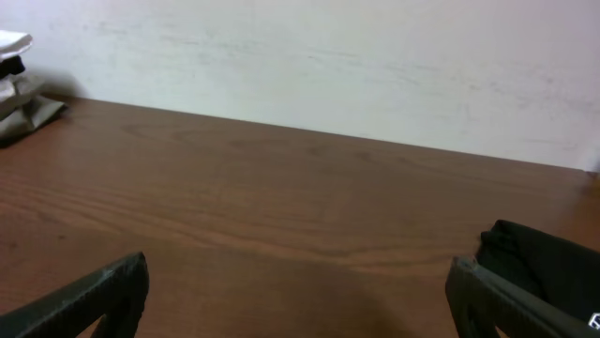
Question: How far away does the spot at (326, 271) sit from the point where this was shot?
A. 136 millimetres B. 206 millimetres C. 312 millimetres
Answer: C. 312 millimetres

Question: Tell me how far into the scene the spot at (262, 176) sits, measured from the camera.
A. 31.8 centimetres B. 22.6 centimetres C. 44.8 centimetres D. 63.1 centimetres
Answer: C. 44.8 centimetres

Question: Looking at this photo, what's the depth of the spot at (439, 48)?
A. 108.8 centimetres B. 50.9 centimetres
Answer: B. 50.9 centimetres

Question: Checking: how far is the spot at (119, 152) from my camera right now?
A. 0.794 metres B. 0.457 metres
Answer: B. 0.457 metres

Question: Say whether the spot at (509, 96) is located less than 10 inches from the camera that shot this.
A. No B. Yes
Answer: A. No

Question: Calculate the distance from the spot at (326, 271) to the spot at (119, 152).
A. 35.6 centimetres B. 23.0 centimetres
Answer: A. 35.6 centimetres

